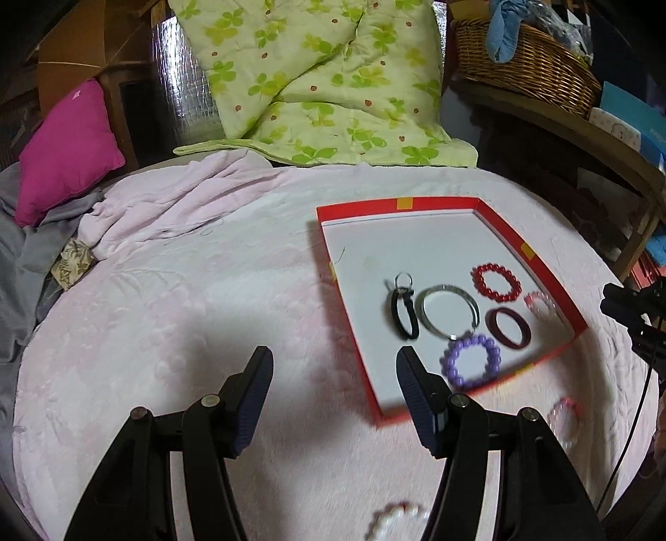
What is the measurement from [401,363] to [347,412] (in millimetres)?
91

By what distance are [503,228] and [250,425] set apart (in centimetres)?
38.5

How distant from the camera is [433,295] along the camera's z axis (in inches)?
9.56

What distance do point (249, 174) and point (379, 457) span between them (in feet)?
1.561

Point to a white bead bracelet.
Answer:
[394,516]

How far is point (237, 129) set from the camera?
62.3 cm

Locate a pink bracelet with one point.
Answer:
(564, 420)

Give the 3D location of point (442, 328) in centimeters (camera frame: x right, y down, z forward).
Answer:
(10.1, 4.0, 21.6)

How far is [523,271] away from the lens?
0.882 ft

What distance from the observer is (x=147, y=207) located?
1.201 ft

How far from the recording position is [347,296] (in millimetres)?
250

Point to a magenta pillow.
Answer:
(67, 150)

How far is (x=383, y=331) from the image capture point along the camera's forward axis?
0.719 ft

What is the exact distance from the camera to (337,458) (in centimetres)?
15.3

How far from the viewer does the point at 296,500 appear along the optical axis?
0.426 feet

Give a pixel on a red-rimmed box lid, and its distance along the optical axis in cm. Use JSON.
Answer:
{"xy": [537, 260], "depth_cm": 25.2}

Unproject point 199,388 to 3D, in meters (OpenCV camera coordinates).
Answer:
(-0.117, 0.091, 0.189)

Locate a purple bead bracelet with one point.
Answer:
(471, 360)

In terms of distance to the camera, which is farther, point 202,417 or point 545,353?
point 545,353

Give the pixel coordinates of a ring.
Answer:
[403,312]

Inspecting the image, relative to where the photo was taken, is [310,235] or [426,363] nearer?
[426,363]

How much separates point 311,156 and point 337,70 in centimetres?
35.2

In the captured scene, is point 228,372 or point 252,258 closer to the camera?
point 228,372
